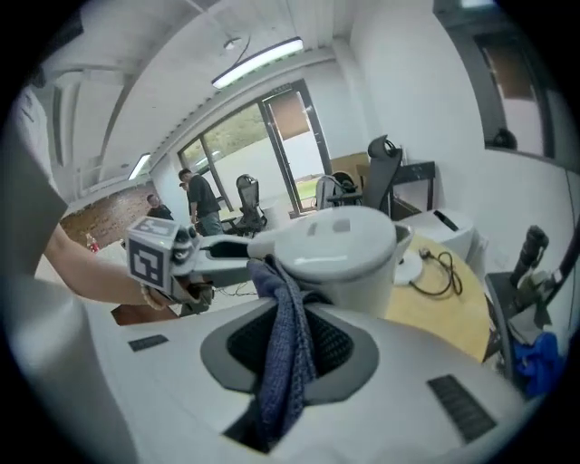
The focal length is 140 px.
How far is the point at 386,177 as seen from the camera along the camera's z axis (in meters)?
0.825

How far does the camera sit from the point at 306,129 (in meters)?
2.189

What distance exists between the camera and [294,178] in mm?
2704

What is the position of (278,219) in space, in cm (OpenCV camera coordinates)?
(-23.1, -15.3, 239.4)

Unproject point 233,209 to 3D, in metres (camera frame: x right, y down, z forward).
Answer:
(-1.489, -0.476, 3.301)

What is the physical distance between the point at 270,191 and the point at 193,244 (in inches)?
112.32

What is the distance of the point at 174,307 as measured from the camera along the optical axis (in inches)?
53.53

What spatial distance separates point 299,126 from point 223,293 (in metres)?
2.945

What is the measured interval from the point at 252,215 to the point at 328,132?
1814mm

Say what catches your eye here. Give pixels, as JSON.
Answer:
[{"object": "dark blue woven cloth", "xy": [285, 353]}]

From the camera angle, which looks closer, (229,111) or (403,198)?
(403,198)

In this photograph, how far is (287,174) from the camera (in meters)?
2.641

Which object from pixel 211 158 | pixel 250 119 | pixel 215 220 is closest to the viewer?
pixel 215 220

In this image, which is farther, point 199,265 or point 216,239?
point 216,239

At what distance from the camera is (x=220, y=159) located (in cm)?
272.6

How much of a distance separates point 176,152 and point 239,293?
3.898 metres

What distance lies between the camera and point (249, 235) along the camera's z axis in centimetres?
214.6

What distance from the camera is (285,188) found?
2804 millimetres
